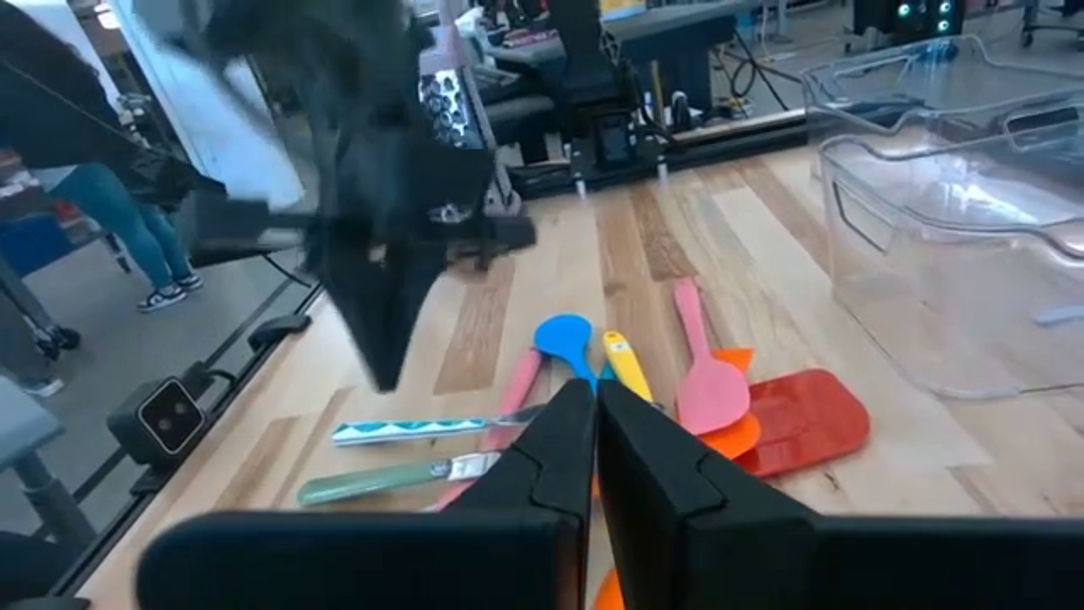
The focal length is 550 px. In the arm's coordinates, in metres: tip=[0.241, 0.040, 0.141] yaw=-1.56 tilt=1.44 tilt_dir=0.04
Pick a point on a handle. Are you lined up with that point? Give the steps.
Handle: at (348, 485)
Spot straight below the gripper: below the image
Error right in the image ≈ -0.165 m
Error up in the image ≈ 0.151 m
Image right, in the arm's axes = (cos(yaw), sin(yaw)) = (cos(-1.56), sin(-1.56)) = (0.011, -1.000)
Image up, in the arm's axes = (-sin(yaw), cos(yaw)) = (1.000, 0.011)
Move = error right · image right + error up · image up = -0.165 · (0.011, -1.000) + 0.151 · (1.000, 0.011) = (0.149, 0.167) m
Goal = tip + move = (0.241, 0.040) + (0.149, 0.167) = (0.390, 0.207) m
Distance to move = √(0.149² + 0.167²) = 0.224 m
Lined up (within 0.02 m)? 0.224 ≥ 0.02, so no
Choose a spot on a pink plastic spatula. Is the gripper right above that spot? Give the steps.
Pink plastic spatula: at (713, 390)
Spot straight below the gripper: below the image
Error right in the image ≈ 0.055 m
Error up in the image ≈ 0.158 m
Image right, in the arm's axes = (cos(yaw), sin(yaw)) = (cos(-1.56), sin(-1.56)) = (0.011, -1.000)
Image up, in the arm's axes = (-sin(yaw), cos(yaw)) = (1.000, 0.011)
Move = error right · image right + error up · image up = 0.055 · (0.011, -1.000) + 0.158 · (1.000, 0.011) = (0.159, -0.053) m
Goal = tip + move = (0.241, 0.040) + (0.159, -0.053) = (0.400, -0.013) m
Distance to move = √(0.159² + (-0.053)²) = 0.168 m
Lined up (within 0.02 m)? 0.168 ≥ 0.02, so no
